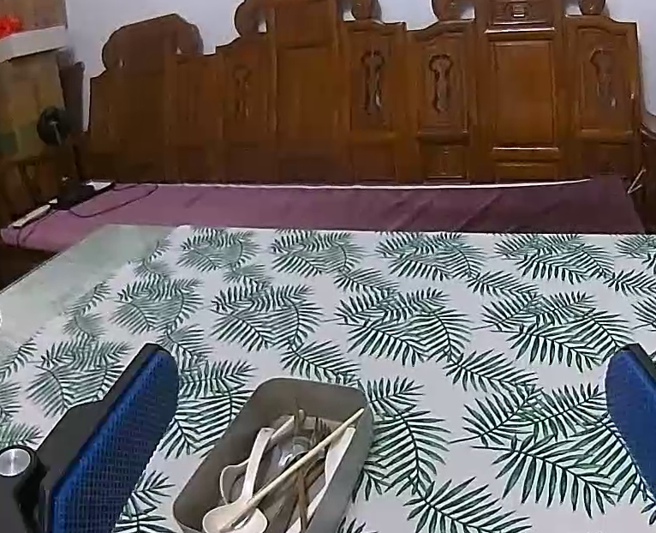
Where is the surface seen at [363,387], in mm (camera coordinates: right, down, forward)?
(39, 141, 603)

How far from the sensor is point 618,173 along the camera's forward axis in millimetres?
1321

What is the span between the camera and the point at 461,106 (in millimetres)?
1476

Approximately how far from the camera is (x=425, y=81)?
150.3 centimetres

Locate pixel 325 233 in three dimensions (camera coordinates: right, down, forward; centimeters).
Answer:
(-0.6, -6.4, 102.7)

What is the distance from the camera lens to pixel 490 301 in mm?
721

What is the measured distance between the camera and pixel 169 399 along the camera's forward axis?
0.118 meters

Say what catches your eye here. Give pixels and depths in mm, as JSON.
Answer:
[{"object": "tray", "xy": [339, 500], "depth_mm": 430}, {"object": "carved wooden sofa", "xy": [395, 105], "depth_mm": 1557}, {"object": "white spoons", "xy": [236, 518], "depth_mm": 428}]

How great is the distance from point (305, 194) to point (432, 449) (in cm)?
117.6

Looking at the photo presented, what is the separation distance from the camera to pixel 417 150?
1.552 metres

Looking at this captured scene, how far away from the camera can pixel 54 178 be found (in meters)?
1.986

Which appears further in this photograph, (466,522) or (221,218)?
(221,218)

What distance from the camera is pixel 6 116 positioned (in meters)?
1.819

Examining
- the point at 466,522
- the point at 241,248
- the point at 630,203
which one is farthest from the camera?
the point at 630,203

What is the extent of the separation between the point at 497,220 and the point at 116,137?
5.240ft

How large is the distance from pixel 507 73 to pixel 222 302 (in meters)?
1.084

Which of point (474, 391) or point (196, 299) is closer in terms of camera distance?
point (474, 391)

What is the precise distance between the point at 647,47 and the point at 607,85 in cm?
18.8
